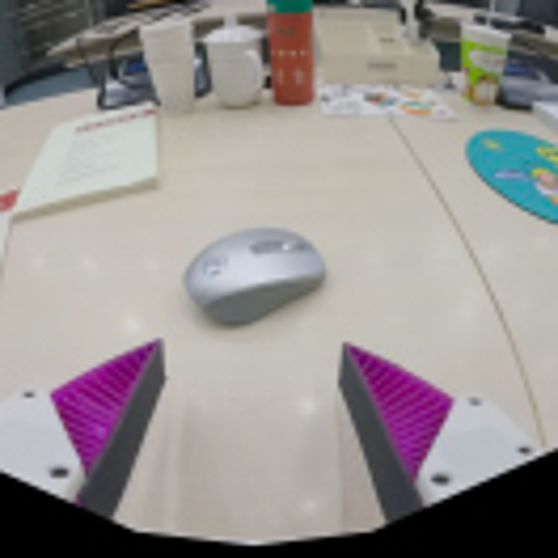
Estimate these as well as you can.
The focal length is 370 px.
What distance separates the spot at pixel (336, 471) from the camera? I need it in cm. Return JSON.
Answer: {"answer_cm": 18.1}
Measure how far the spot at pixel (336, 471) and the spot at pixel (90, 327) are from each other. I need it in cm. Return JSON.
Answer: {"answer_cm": 19.3}
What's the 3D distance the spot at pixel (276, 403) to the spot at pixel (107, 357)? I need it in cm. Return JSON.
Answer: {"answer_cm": 11.8}
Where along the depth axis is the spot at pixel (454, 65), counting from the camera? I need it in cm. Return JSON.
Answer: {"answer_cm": 177.6}
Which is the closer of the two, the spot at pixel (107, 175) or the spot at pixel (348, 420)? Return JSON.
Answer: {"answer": "spot at pixel (348, 420)"}
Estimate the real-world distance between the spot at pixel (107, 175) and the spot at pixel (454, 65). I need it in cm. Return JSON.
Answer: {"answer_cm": 220.7}
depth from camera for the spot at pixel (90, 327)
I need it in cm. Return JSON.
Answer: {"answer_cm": 24.8}
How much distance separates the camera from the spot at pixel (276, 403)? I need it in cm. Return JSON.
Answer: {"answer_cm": 21.3}
